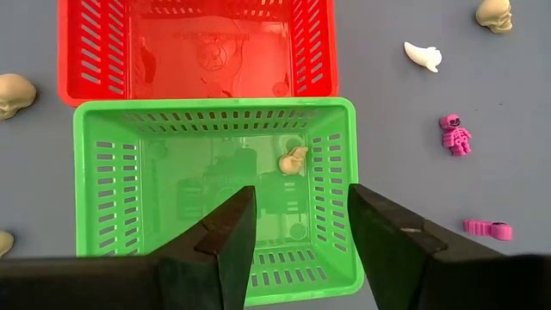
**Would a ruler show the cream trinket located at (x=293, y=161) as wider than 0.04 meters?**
nope

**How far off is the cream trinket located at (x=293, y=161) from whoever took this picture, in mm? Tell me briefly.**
In camera coordinates, the cream trinket located at (x=293, y=161) has a depth of 201 millimeters.

